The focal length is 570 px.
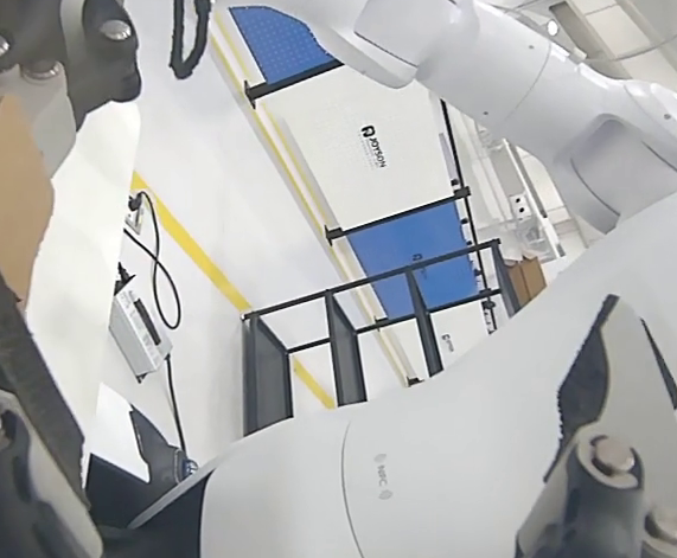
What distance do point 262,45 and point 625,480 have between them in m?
3.363

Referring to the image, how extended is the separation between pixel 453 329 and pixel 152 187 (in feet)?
9.917

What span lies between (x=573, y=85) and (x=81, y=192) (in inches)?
17.30

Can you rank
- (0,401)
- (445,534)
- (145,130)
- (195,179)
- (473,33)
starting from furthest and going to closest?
(195,179) > (145,130) > (445,534) > (473,33) > (0,401)

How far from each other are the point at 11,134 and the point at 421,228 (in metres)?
4.066

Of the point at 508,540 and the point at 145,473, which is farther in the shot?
the point at 145,473

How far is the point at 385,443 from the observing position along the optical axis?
1.631 feet

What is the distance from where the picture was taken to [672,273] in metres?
0.368

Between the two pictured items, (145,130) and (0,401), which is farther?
(145,130)

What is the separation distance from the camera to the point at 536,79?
1.415 ft

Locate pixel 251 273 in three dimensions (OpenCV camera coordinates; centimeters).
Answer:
(-40.5, -2.7, 264.8)

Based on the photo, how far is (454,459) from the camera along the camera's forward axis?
0.451 meters

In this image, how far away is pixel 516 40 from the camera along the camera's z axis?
0.420m

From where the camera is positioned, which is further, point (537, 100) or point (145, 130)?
point (145, 130)

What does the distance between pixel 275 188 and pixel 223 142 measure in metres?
0.619

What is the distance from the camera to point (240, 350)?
7.516 feet

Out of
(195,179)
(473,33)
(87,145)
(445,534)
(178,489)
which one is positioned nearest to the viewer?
(473,33)

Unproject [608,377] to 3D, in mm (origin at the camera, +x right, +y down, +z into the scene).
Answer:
(47, 17, 100)

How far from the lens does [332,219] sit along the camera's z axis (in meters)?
4.171

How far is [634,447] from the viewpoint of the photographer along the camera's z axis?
0.293 ft

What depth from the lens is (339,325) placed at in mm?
2272

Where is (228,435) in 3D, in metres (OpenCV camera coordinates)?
(-0.390, 0.553, 1.993)

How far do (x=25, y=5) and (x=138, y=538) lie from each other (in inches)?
28.32
